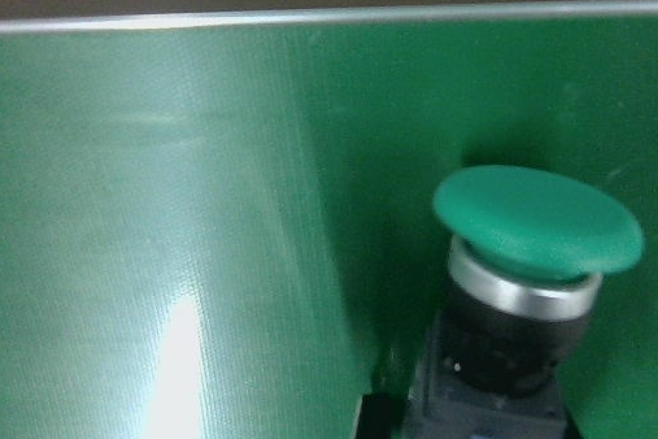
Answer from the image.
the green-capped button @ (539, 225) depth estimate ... 0.11 metres
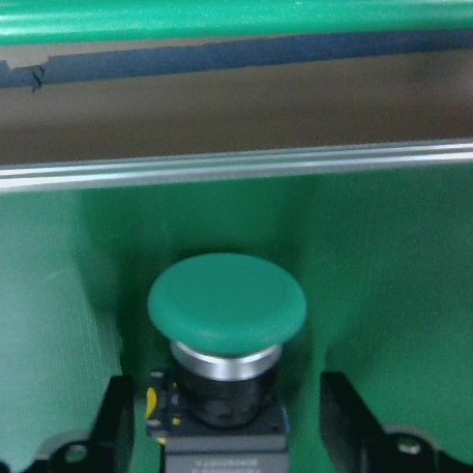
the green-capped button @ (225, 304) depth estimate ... 0.13 metres
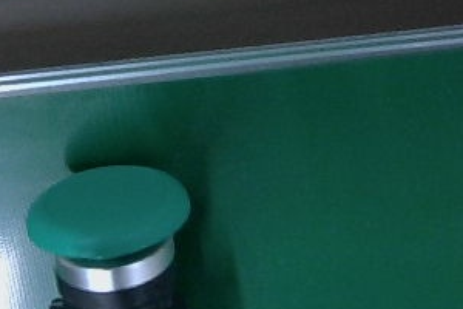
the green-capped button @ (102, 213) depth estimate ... 0.18 metres
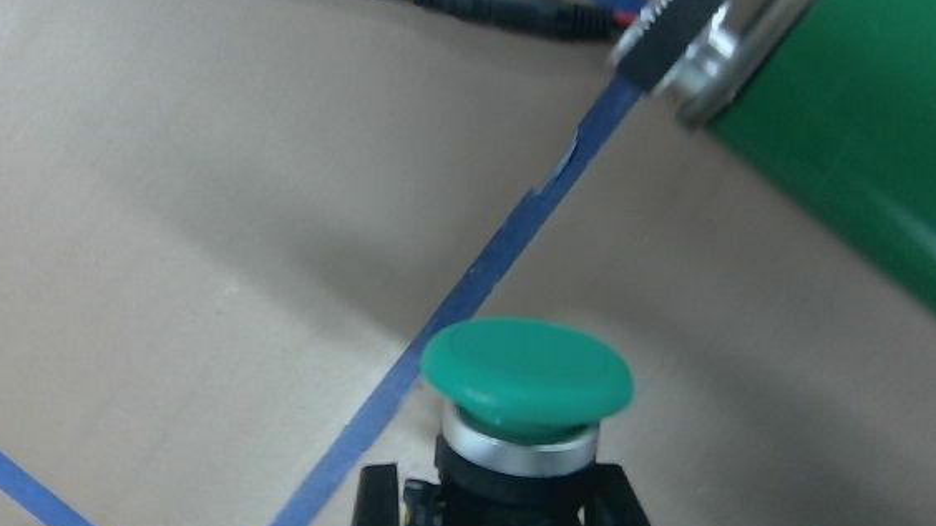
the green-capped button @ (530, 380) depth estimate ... 0.14 metres
